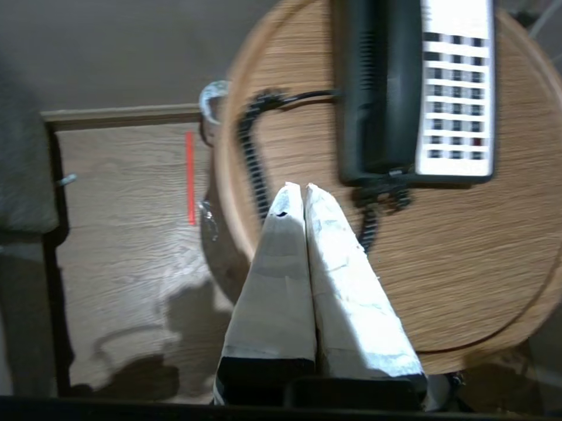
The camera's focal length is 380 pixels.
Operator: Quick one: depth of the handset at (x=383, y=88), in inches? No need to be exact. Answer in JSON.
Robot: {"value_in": 12}
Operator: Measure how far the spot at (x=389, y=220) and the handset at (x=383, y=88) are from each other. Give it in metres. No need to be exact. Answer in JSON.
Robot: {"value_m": 0.12}
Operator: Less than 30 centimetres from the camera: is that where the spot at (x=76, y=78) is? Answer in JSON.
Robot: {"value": false}
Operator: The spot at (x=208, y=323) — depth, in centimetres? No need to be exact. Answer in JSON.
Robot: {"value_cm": 87}
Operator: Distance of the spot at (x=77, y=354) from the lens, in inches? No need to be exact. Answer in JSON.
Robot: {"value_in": 31}
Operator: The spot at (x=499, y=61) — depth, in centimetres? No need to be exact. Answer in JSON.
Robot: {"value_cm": 42}
